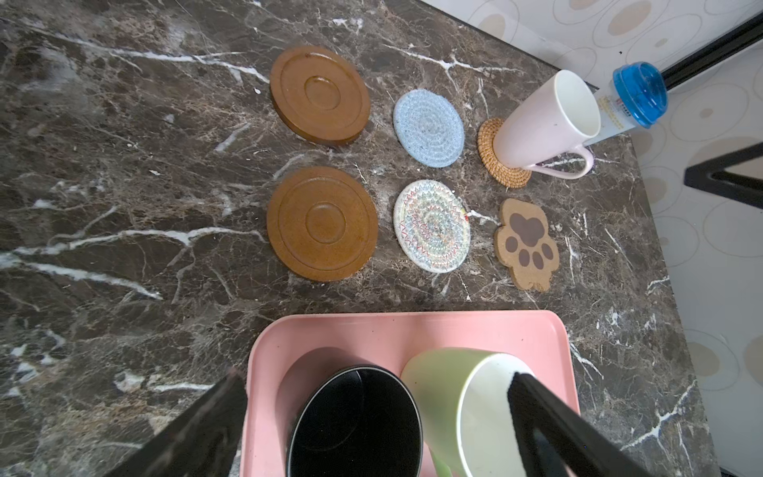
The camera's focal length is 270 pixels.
Which way should a virtual pan shift the view, right or left, so that the pale pink mug seen at (554, 121) drifts toward the edge?
Answer:
left
Within the frame, could more equal-width items be lined up side by side to the left of the paw coaster seen at (525, 247) than to its right?
Answer:
yes
If the photo is revealed on screen with an upward wipe, which of the pale pink mug seen at (554, 121) or the black mug seen at (348, 418) shows up first?
Answer:
the black mug
Exchanging the pale pink mug seen at (554, 121) with the black mug seen at (348, 418), does the black mug seen at (348, 418) travel toward the image's right or left side?
Answer:
right
